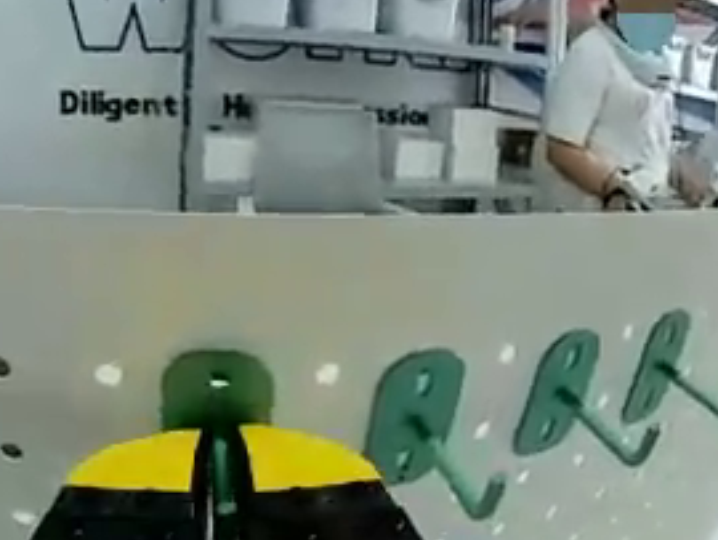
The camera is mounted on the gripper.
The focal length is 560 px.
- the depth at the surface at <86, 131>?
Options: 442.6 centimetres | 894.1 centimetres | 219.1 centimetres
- 219.1 centimetres
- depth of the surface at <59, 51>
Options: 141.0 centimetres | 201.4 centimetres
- 201.4 centimetres
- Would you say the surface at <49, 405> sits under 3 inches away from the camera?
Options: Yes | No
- No
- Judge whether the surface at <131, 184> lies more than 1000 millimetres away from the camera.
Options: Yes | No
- Yes
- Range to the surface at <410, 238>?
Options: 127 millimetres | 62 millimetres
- 127 millimetres
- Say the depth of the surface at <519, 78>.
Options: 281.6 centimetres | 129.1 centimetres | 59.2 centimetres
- 281.6 centimetres
